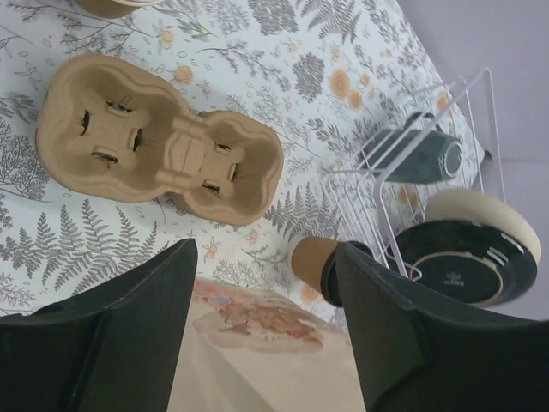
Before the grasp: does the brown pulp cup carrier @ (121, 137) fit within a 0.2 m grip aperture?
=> yep
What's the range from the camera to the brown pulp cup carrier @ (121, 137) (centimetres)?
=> Somewhere near 29.9 cm.
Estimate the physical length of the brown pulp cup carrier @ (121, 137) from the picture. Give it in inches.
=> I'd say 8.3 in.
